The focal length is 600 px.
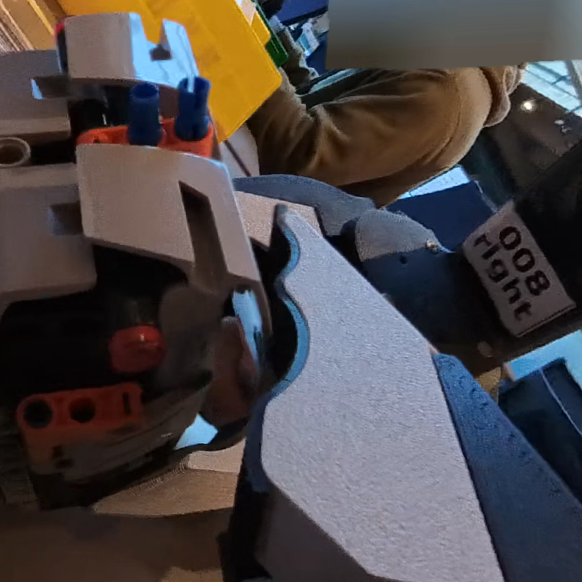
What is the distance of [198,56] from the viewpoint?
1.357ft

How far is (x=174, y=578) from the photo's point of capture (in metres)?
0.220

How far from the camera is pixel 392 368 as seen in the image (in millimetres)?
95

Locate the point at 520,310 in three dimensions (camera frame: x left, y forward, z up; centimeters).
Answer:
(-7.1, 23.1, -0.6)

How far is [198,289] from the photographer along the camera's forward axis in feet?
0.277

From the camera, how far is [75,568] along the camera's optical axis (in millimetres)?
174

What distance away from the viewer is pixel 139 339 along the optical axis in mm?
87

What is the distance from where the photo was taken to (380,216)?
236 millimetres

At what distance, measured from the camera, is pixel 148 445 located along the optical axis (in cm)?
11.6

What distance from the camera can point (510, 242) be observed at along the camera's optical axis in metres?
0.229
